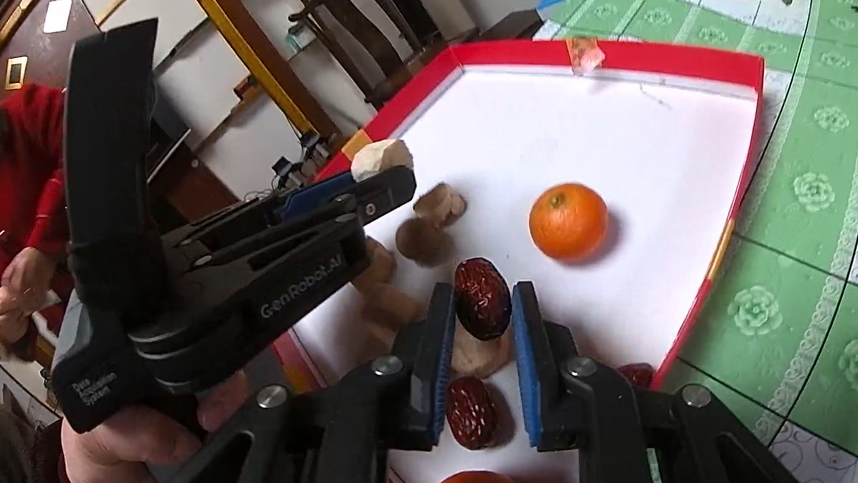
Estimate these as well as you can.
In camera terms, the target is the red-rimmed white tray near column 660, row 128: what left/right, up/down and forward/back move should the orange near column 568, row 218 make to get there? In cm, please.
6.3 right, 4.5 up and 4.3 forward
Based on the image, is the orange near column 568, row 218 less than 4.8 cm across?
yep
